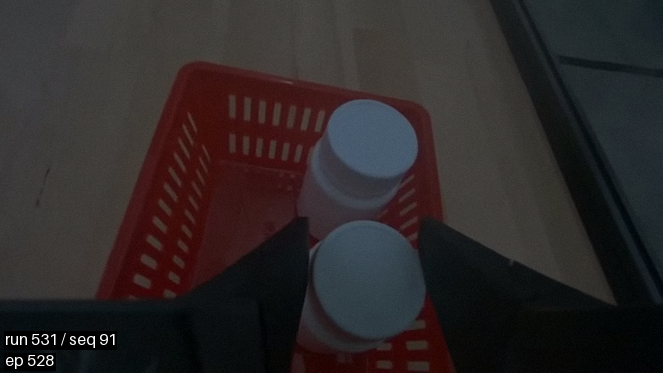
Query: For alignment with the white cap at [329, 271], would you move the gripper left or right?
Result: Left
